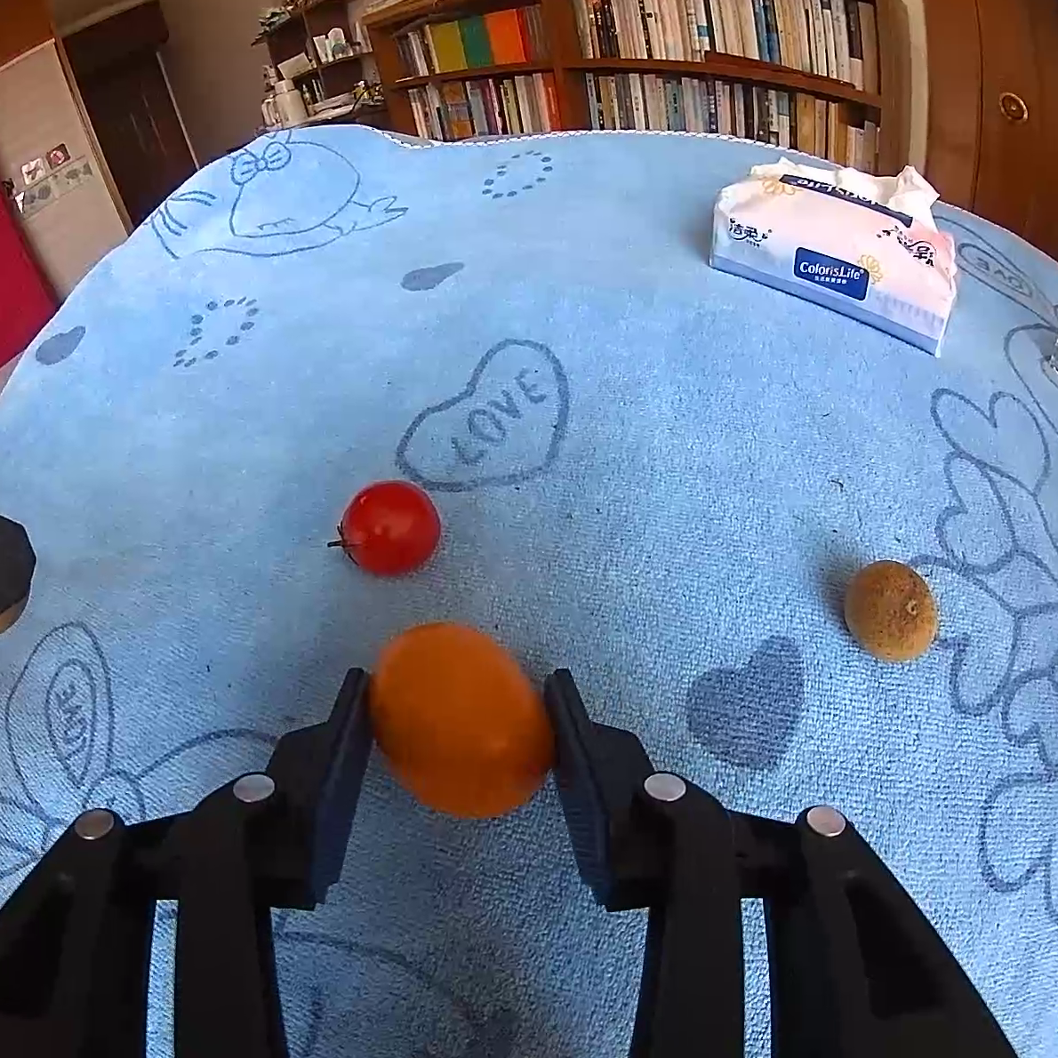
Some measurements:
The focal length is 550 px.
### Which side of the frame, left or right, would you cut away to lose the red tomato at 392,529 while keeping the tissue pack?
left

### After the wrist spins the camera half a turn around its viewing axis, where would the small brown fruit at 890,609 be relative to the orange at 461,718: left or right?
left

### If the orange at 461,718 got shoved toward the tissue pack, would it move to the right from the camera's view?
yes

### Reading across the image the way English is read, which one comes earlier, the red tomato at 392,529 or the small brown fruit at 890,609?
the red tomato

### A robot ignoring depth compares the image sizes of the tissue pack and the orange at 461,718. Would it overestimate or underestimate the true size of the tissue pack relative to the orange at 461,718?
underestimate

